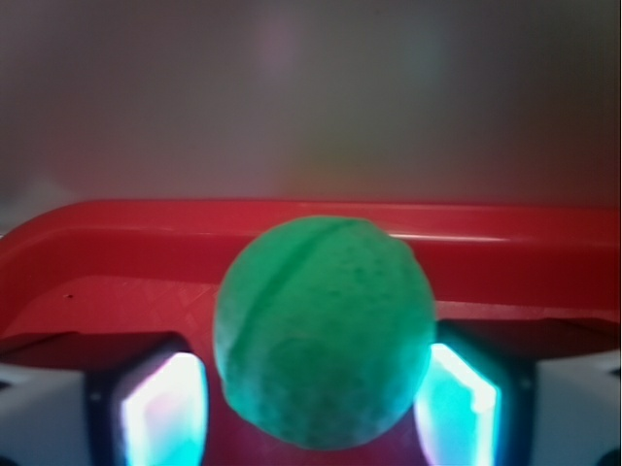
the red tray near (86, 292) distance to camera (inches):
4
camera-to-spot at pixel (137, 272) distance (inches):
4
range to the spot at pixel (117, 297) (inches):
4
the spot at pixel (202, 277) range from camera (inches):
4
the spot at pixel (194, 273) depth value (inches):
4
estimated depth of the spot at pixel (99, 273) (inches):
4
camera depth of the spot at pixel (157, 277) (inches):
4
